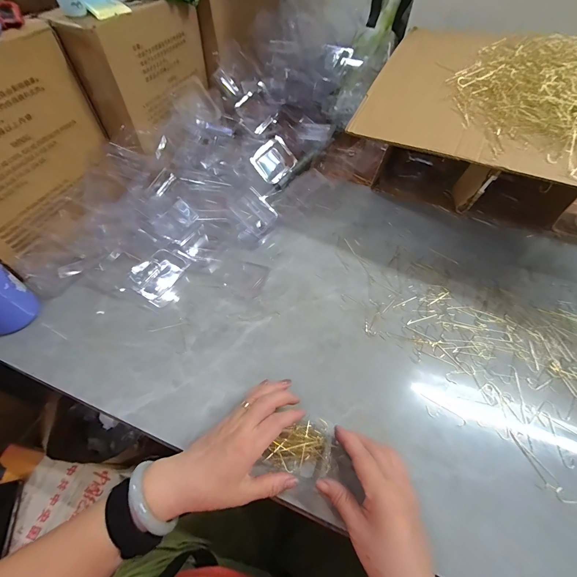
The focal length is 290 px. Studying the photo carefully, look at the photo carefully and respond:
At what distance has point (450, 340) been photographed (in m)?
0.44

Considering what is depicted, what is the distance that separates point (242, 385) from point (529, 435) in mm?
366

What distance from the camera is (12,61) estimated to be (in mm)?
396

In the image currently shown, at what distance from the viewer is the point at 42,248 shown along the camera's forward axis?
0.49 m

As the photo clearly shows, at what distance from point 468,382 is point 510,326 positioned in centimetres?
13.3

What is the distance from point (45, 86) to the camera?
443 mm

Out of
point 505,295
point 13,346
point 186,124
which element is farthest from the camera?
point 186,124

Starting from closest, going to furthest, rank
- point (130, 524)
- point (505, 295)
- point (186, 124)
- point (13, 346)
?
point (130, 524) → point (13, 346) → point (505, 295) → point (186, 124)

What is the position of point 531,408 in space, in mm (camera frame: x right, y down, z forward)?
(318, 158, 383)

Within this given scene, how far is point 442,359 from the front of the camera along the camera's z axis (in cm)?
42.1

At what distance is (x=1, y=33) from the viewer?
380 millimetres

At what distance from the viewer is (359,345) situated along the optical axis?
0.43 meters

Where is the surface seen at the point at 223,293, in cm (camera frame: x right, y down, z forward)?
(-10.7, 0.8, 48.3)

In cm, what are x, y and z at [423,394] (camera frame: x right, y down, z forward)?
(17.9, 14.1, 38.7)

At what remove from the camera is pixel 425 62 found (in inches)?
19.94

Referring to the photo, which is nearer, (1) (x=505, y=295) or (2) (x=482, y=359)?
(2) (x=482, y=359)

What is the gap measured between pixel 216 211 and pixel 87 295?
0.852 feet

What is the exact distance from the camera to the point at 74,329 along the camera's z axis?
1.448ft

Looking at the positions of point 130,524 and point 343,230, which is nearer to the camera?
point 130,524

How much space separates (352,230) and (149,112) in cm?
44.7

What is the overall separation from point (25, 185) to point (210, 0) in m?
0.51

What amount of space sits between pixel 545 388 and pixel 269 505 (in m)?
0.45

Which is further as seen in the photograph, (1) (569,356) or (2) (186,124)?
(2) (186,124)
